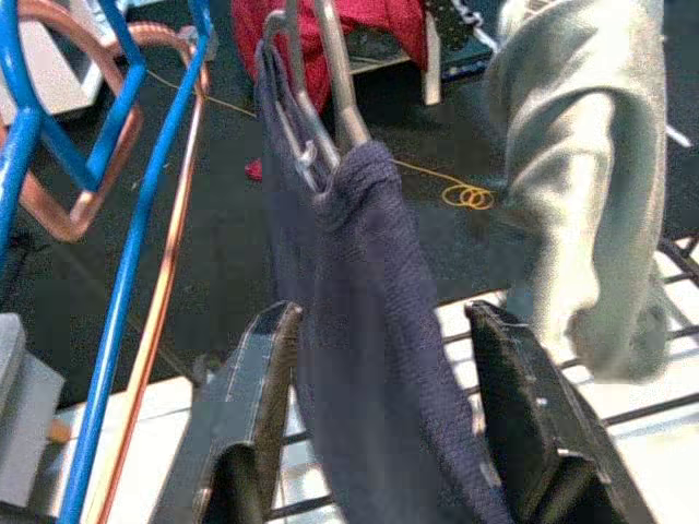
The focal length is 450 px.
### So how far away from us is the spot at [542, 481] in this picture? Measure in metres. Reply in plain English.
The spot at [542, 481] appears at a camera distance of 0.07 metres.

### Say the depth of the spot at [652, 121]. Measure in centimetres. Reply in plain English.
The spot at [652, 121] has a depth from the camera of 17 centimetres.

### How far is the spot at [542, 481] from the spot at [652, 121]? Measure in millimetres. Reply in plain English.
Taking depth into account, the spot at [542, 481] and the spot at [652, 121] are 160 millimetres apart.

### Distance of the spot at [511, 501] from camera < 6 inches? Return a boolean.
true

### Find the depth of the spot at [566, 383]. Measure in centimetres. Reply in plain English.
From the lens, the spot at [566, 383] is about 8 centimetres away.

